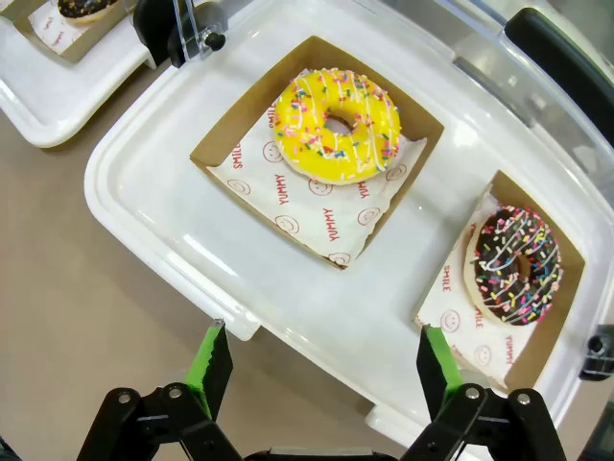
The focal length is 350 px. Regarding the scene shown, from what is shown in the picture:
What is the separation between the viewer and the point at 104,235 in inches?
9.33

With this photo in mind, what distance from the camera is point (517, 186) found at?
0.770 feet

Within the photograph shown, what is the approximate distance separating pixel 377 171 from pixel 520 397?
0.181 metres

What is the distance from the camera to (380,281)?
0.245 meters

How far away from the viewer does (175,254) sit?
21.8 centimetres

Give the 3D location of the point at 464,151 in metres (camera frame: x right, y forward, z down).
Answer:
(0.134, 0.270, -0.074)

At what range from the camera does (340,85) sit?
0.781 ft

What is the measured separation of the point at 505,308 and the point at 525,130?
0.170 meters

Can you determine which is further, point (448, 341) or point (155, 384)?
point (448, 341)

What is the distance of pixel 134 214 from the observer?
226 millimetres

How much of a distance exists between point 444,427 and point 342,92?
224 mm

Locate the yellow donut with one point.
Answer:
[336,126]

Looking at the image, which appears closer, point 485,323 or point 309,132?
point 309,132

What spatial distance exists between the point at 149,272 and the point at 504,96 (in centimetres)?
33.8

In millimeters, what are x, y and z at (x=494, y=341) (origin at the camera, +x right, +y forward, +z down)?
(154, 250, 86)

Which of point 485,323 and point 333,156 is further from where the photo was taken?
point 485,323

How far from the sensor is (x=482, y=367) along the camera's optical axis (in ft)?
0.800

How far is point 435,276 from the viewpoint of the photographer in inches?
9.41
